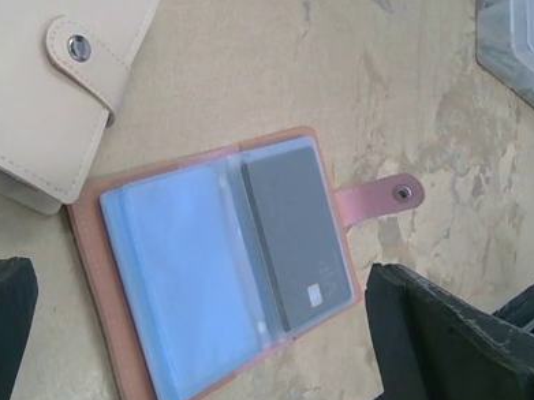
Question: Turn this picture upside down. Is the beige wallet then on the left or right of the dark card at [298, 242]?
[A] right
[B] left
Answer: A

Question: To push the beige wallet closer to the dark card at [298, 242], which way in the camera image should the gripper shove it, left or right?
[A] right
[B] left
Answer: A

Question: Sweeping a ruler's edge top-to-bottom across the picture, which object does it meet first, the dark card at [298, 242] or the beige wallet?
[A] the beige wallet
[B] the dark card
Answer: A

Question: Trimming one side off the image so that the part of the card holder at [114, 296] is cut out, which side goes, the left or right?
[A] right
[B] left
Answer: B

